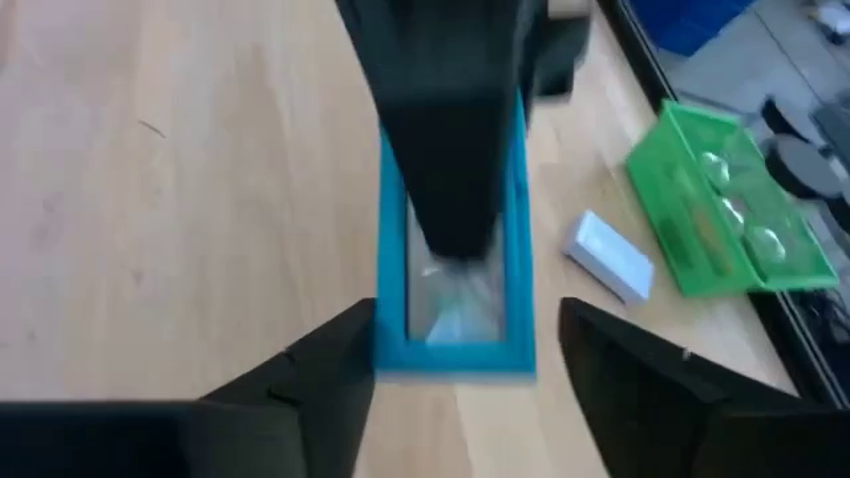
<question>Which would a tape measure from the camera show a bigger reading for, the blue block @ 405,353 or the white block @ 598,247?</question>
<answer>the white block</answer>
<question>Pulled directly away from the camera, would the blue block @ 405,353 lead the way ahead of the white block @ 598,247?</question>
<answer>no</answer>
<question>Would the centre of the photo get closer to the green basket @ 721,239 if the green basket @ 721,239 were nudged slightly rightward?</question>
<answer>no</answer>
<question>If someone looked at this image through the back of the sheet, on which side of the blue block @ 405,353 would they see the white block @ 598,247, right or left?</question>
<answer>left</answer>
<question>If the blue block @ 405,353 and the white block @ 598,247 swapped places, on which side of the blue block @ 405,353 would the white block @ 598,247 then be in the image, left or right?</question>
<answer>left</answer>
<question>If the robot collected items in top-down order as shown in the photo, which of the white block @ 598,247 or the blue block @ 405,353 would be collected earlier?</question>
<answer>the white block</answer>
